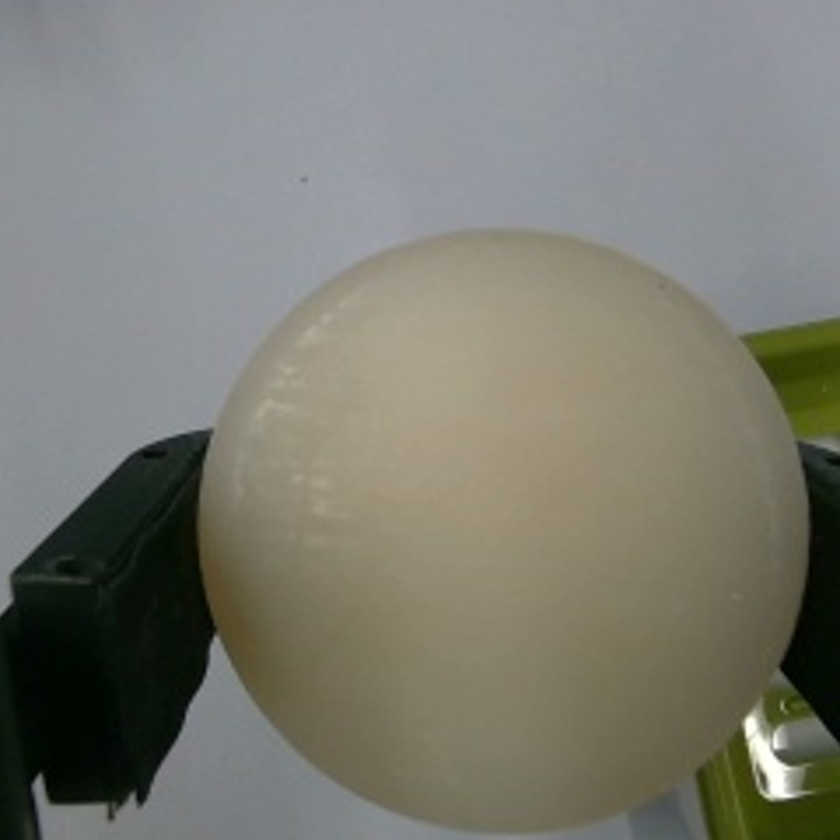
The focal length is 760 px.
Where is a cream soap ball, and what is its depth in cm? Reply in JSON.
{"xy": [505, 498], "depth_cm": 7.1}
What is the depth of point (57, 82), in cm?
24.1
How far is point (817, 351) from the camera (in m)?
0.182
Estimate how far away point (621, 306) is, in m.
0.075
